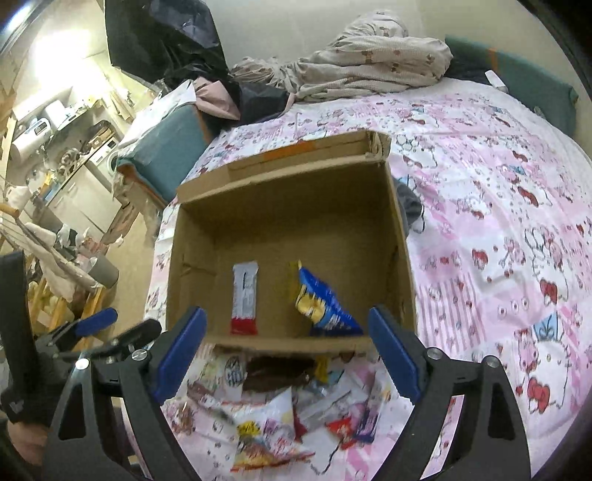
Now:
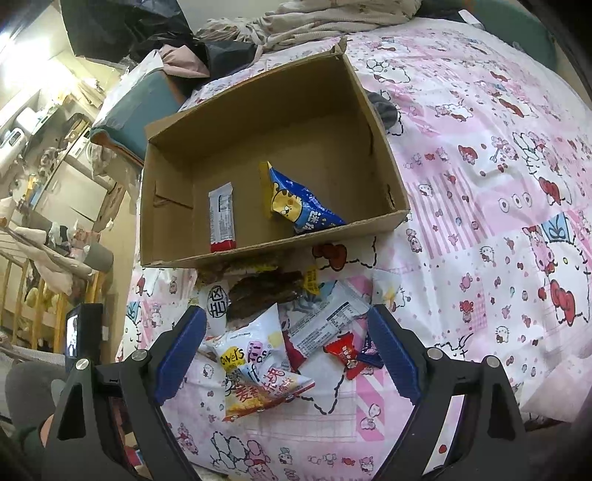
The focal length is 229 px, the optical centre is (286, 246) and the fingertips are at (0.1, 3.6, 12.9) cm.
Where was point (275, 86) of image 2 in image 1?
[312, 179]
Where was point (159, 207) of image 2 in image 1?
[186, 276]
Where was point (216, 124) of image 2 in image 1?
[249, 204]
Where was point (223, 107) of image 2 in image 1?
[258, 189]
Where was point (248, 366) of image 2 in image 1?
[263, 437]
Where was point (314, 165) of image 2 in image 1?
[338, 267]
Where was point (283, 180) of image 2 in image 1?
[310, 280]
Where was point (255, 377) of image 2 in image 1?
[267, 446]
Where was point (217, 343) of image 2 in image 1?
[235, 412]
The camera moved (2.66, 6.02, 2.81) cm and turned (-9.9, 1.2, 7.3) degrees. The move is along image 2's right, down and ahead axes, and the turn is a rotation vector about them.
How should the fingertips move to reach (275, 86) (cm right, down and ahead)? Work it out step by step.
In image 1: (312, 179)
Lens distortion: too large to triangulate
Depth by eye ≈ 21.1 cm
Right of the camera ≈ -1.2 cm
Down from the camera ≈ -18.1 cm
Offset = (right, down, depth) − fingertips = (-1.2, -18.1, 21.1) − (0.1, 3.6, 12.9) = (-1.3, -21.7, 8.2) cm
Between the fingers? no
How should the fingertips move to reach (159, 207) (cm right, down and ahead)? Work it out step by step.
In image 1: (186, 276)
Lens distortion: too large to triangulate
Depth by eye ≈ 27.0 cm
Right of the camera ≈ -17.1 cm
Down from the camera ≈ -5.2 cm
Offset = (right, down, depth) − fingertips = (-17.1, -5.2, 27.0) − (0.1, 3.6, 12.9) = (-17.2, -8.8, 14.1) cm
Between the fingers? no
